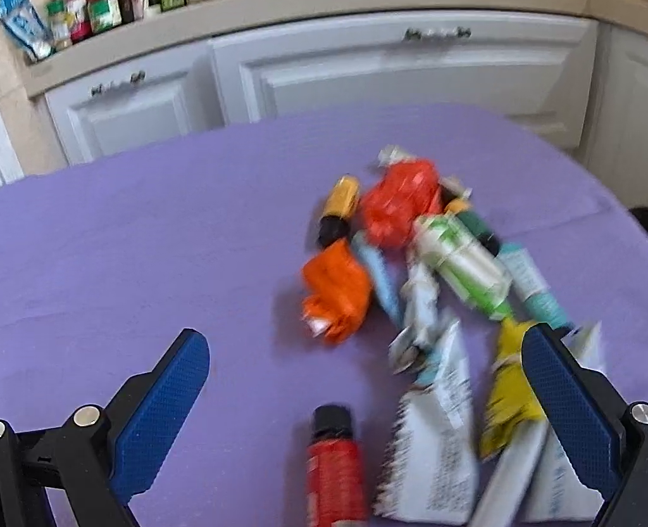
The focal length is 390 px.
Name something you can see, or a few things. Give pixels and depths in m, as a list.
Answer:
- purple-covered table (106,256): 0.308 m
- orange wrapper (337,300): 0.205 m
- yellow-black bottle (339,211): 0.282 m
- green-white packet (467,265): 0.216 m
- red-orange bag (399,201): 0.250 m
- yellow wrapper (511,389): 0.159 m

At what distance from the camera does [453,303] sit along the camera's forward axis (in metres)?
0.23

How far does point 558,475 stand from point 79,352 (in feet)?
0.95

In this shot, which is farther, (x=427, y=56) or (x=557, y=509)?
(x=427, y=56)

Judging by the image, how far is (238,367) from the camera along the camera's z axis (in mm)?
214

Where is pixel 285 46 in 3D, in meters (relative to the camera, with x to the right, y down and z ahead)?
(-0.071, -0.353, 0.566)

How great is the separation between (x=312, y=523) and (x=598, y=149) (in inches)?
36.70

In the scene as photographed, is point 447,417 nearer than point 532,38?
Yes

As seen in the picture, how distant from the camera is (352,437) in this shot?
163mm

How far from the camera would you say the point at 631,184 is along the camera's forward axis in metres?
0.62

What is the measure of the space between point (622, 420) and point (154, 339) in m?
0.25

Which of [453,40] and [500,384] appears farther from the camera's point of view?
[453,40]

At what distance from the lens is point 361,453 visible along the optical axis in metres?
0.17

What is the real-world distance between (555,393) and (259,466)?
139 millimetres

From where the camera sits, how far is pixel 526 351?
0.10 meters

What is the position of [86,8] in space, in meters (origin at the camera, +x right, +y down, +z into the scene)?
(-0.502, -0.487, 0.547)

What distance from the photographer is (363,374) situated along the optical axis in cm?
20.0

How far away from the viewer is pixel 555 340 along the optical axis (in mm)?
91
